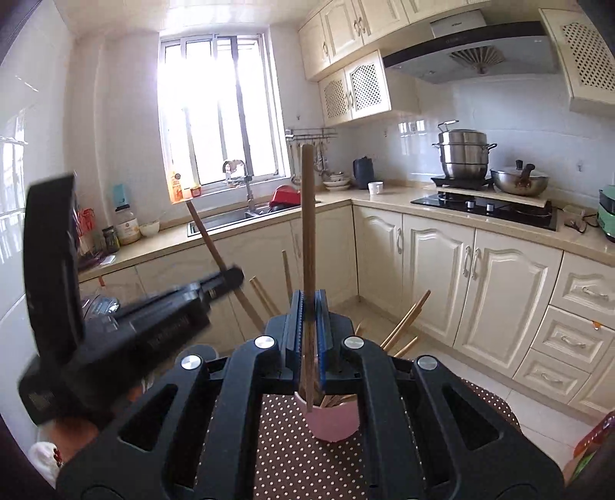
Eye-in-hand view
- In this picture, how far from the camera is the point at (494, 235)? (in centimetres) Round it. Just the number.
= 71
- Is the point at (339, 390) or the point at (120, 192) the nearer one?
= point at (339, 390)
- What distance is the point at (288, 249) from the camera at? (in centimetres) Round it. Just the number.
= 131
